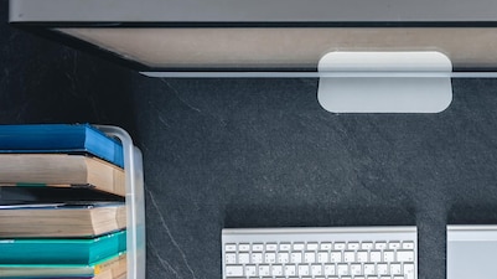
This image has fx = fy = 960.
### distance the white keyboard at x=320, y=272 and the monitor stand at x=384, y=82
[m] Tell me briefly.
They're about 0.26 meters apart.

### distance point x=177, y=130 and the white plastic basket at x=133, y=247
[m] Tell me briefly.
They're about 0.17 meters apart.

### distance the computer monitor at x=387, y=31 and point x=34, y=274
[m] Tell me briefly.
They're about 0.49 meters apart.

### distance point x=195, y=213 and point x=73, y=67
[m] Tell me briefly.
They're about 0.25 meters apart.

